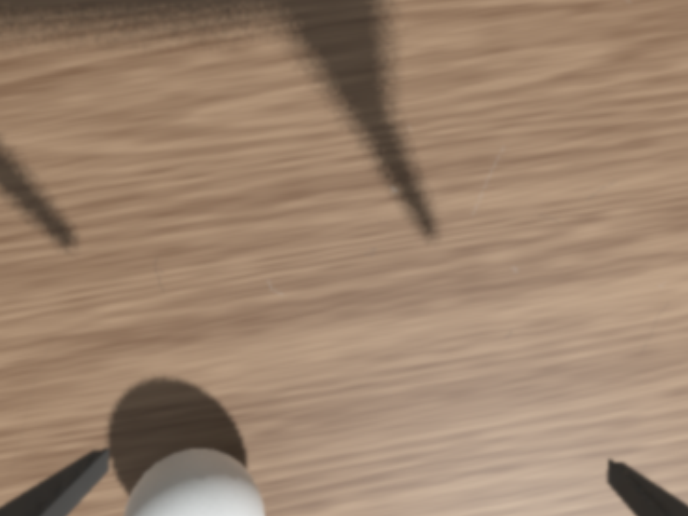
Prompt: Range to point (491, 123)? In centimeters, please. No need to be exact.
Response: 21 cm

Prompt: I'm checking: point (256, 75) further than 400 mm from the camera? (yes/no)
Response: no

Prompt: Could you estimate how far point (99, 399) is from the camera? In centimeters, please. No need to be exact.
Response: 21 cm

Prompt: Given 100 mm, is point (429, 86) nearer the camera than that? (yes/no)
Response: no

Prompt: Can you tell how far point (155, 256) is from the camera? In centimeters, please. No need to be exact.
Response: 21 cm

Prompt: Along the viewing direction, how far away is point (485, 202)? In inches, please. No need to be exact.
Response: 8 in

